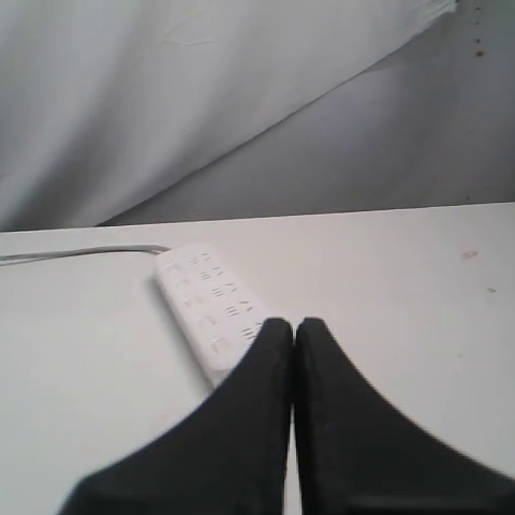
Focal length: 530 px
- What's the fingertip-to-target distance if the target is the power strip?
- It measures 36.4 centimeters.
